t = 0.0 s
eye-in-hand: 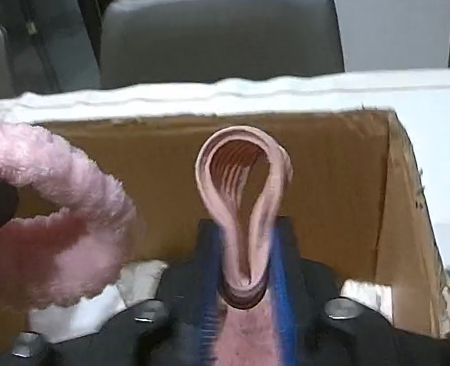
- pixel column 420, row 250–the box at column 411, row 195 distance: 2.7cm
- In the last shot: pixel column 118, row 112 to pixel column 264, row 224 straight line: 44.8cm
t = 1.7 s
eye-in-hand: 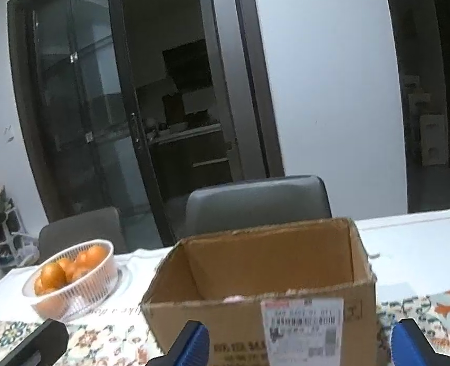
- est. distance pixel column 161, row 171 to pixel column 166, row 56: 131.5cm
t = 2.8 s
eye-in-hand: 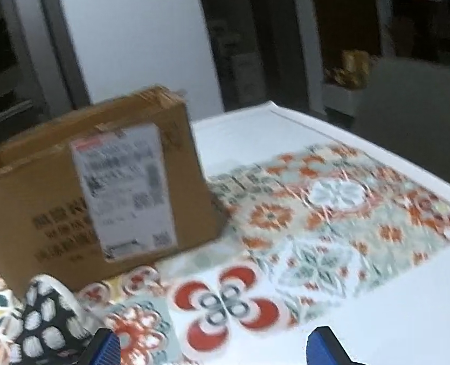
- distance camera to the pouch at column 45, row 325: 21.2cm
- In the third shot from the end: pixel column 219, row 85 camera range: 52.8cm
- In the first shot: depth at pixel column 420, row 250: 13.2cm
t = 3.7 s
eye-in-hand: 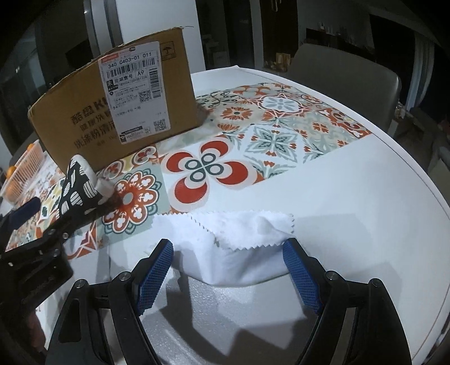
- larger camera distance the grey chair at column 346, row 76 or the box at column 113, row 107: The grey chair
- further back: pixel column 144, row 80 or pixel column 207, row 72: Pixel column 207, row 72
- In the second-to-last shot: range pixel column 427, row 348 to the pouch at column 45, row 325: 29.0cm
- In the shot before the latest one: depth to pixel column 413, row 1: 227.6cm
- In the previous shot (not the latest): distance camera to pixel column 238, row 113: 75.8cm
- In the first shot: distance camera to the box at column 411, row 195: 15.0cm
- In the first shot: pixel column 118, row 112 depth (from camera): 52.8cm
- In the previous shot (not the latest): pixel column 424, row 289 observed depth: 23.2cm
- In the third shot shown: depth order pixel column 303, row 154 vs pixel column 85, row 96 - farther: Pixel column 85, row 96
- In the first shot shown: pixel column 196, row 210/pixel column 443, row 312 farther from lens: Pixel column 196, row 210
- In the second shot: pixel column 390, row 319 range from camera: 37.0cm
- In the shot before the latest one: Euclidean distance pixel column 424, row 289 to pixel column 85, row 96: 146.5cm
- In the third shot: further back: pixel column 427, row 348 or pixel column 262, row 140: Pixel column 262, row 140
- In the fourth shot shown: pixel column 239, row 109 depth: 26.8cm
